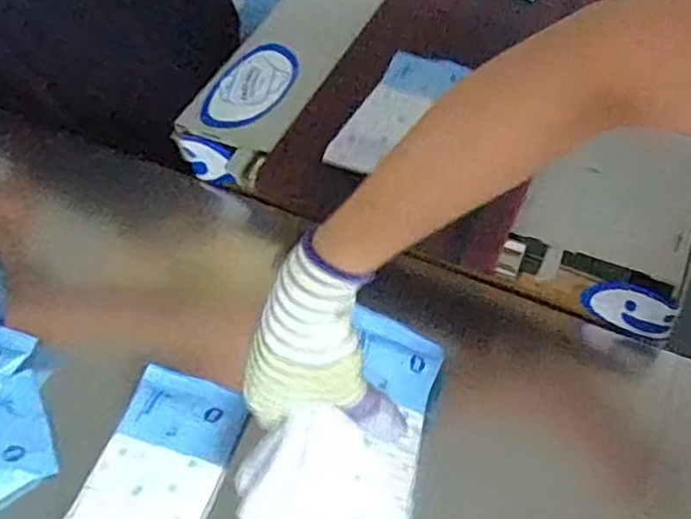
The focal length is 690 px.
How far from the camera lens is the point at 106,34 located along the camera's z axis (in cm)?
66.4

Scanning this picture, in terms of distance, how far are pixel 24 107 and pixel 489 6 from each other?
18.28 inches

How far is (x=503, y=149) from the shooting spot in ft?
1.176

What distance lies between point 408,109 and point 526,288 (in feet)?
0.556

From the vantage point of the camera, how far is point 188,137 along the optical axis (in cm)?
59.5

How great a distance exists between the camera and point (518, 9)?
614 mm

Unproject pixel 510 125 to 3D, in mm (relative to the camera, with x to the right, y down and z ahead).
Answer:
(87, -70, 347)

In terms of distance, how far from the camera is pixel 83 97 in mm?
686

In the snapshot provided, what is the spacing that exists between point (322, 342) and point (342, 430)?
0.068 m

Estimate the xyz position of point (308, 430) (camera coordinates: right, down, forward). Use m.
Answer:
(-0.018, 0.101, 0.445)

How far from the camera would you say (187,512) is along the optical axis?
507mm

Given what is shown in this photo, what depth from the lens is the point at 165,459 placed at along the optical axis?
0.524 metres

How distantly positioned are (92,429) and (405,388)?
27.13 inches

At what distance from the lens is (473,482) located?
73.6 cm

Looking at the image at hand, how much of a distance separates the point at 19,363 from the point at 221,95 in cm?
24.8

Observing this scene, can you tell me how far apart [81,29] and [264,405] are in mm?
395

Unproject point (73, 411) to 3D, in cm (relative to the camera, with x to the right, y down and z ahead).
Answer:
(-34.8, 19.3, 104.4)

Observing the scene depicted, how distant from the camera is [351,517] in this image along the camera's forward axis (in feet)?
1.463
